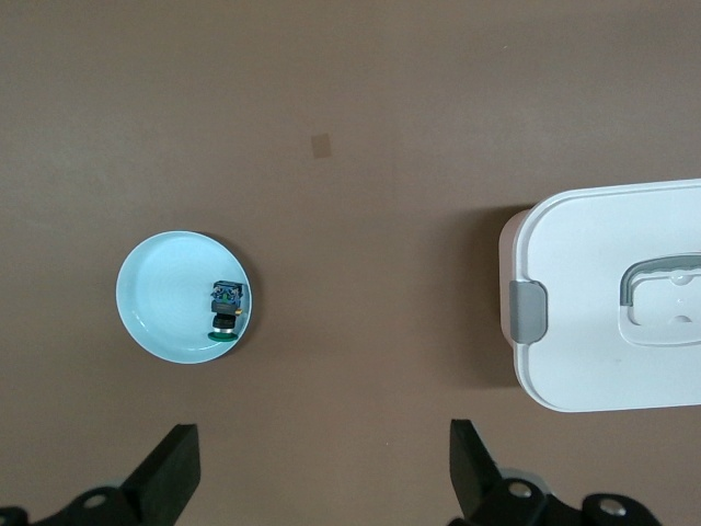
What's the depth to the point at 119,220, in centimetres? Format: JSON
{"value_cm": 57.3}
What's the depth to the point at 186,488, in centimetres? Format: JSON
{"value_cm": 13.8}
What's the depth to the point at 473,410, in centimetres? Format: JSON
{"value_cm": 61.6}
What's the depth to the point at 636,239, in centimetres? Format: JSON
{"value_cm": 42.0}
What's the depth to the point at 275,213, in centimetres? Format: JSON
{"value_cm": 57.1}
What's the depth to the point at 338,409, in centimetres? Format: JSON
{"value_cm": 61.7}
